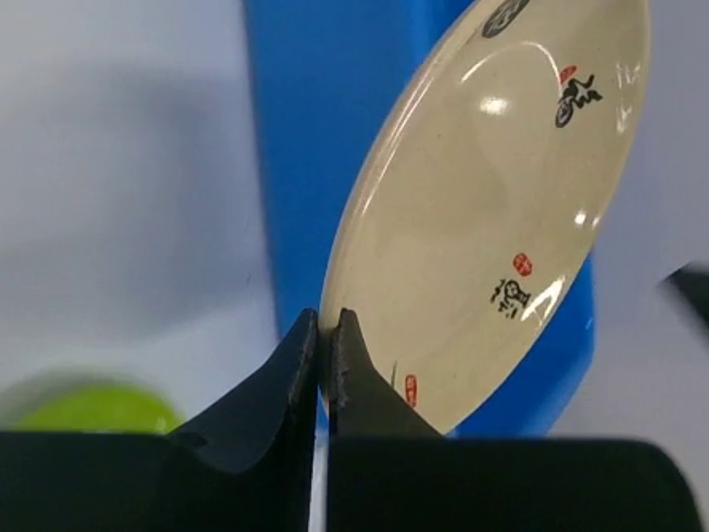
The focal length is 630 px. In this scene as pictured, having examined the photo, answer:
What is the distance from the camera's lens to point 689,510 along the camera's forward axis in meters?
0.03

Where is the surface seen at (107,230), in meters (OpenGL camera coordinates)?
(-0.129, 0.019, -0.327)

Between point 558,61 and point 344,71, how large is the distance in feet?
0.65

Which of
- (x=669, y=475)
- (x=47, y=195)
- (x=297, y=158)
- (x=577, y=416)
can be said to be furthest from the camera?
(x=577, y=416)

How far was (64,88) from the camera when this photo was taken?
30.4 cm

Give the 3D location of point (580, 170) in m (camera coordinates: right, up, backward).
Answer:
(0.079, 0.033, -0.218)

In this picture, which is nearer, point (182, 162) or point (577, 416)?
point (182, 162)

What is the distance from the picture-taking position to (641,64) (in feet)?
0.66

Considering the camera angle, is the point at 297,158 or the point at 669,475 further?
the point at 297,158

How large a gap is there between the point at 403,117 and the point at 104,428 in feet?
0.85

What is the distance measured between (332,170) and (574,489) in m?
0.36

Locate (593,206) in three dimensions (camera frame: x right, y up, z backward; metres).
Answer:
(0.086, 0.021, -0.226)

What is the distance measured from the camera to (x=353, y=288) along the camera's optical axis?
6.03 inches

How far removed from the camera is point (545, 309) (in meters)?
0.23

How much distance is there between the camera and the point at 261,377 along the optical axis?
10.1 cm

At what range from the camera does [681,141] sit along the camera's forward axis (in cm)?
60.8

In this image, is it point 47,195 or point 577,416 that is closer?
point 47,195

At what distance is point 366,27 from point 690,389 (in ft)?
1.74

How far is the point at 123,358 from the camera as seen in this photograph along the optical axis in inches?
13.33

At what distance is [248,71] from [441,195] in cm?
27.6

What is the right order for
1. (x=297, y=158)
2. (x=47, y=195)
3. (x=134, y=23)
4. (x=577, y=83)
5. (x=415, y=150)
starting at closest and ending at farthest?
(x=415, y=150) → (x=577, y=83) → (x=47, y=195) → (x=134, y=23) → (x=297, y=158)

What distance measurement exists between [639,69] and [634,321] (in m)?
0.52

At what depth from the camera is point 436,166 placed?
0.562 feet
